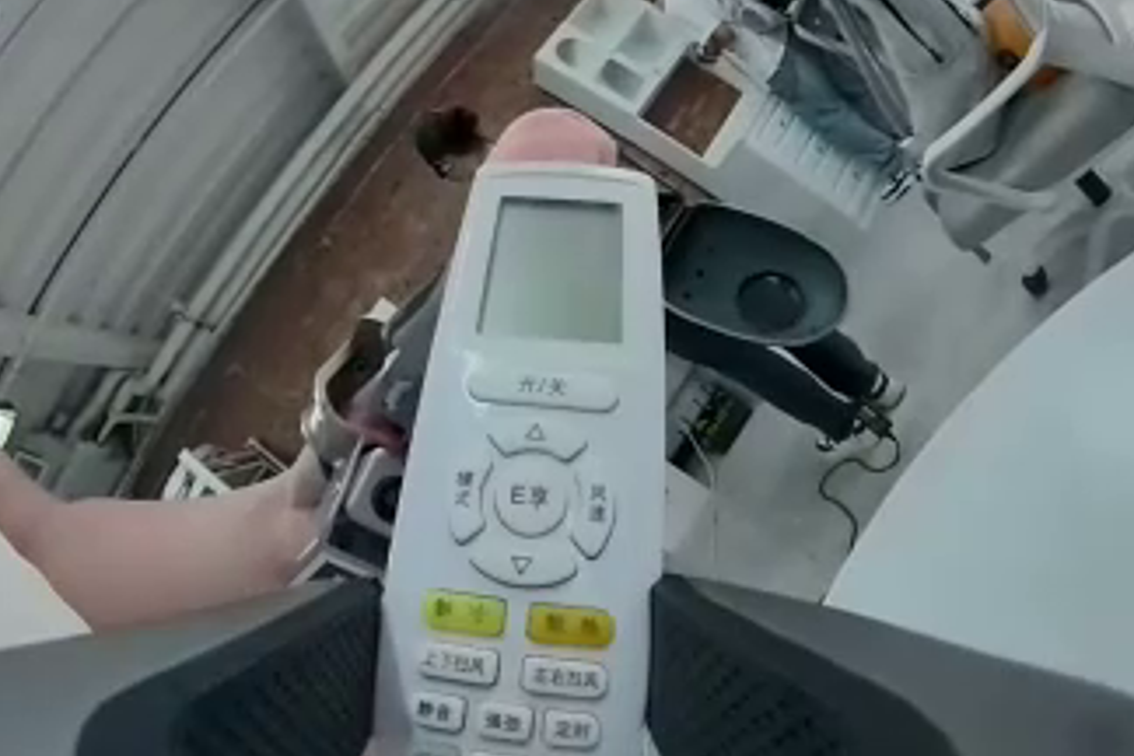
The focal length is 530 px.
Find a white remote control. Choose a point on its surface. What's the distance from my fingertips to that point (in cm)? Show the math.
Where the fingertips would meet: pixel (493, 576), depth ≈ 10.7 cm
White remote control: pixel (530, 533), depth ≈ 9.4 cm
Forward = object depth - fingertip depth = 9.4 - 10.7 = -1.3 cm
Right of the fingertips ≈ 0.8 cm
Down from the fingertips ≈ -1.5 cm
Straight-line distance = √(forward² + right² + down²) = √((-1.3)² + 0.8² + (-1.5)²) = 2.1 cm
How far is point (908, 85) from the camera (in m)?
0.782
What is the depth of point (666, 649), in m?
0.083
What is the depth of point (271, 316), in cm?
298.0
